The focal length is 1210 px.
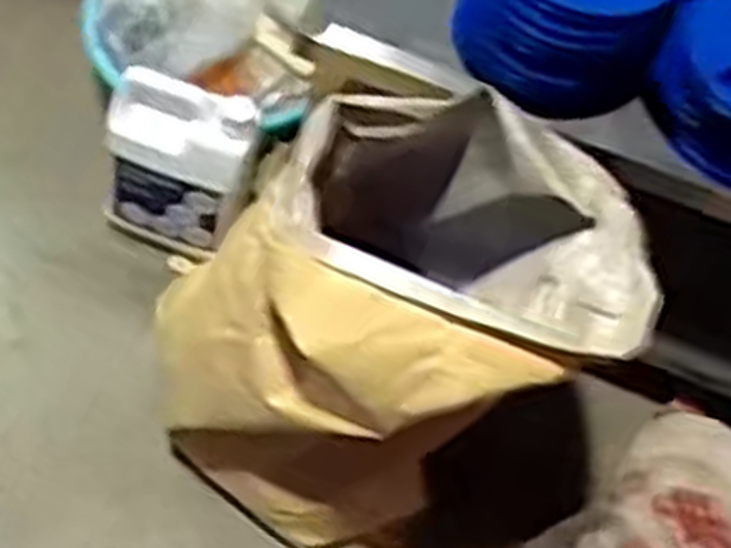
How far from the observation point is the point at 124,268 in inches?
63.64

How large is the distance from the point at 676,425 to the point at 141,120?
2.181ft

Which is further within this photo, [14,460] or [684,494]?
[14,460]

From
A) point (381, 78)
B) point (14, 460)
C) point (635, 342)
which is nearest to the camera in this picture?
point (635, 342)

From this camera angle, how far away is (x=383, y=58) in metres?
1.209

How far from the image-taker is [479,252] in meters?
1.315

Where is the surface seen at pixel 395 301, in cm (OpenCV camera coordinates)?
(2.2, 2.3, 100.1)

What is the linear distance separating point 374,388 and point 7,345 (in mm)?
603

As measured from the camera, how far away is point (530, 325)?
1004 millimetres

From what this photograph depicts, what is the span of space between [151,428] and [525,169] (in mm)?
529

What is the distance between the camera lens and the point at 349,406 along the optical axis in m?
1.085

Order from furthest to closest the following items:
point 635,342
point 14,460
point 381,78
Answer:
point 14,460
point 381,78
point 635,342

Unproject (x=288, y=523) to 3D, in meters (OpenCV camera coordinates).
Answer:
(-0.087, 0.278, 1.351)

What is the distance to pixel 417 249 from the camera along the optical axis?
134.8 centimetres

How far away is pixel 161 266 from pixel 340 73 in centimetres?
47.6

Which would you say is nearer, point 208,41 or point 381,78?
point 381,78

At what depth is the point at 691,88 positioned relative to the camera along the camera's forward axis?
1.145m

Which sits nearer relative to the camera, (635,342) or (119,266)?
(635,342)

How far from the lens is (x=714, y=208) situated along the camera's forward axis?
3.963 ft

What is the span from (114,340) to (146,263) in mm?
170

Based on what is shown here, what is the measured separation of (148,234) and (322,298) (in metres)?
0.561

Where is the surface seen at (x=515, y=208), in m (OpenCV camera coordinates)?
(0.140, -0.063, 1.211)

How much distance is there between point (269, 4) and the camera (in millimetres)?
1659
